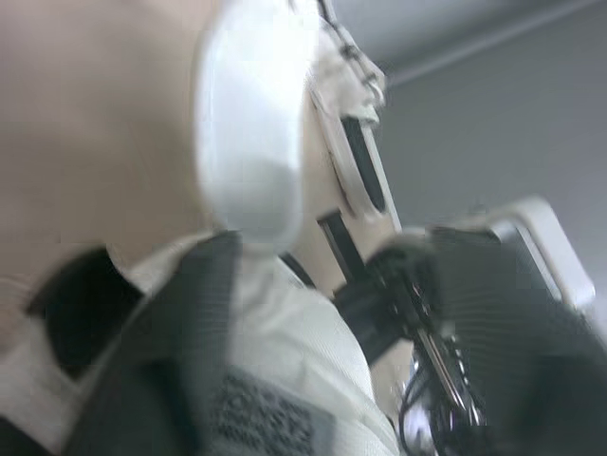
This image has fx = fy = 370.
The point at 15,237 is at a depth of 115 mm.
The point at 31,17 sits 146 mm from the camera.
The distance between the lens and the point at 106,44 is 176 mm.
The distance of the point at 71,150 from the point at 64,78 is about 33 mm.
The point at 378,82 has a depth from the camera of 435 mm.
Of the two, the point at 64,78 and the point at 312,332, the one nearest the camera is the point at 312,332.
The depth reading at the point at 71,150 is 142 mm.
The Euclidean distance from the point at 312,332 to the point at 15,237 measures 98 mm.
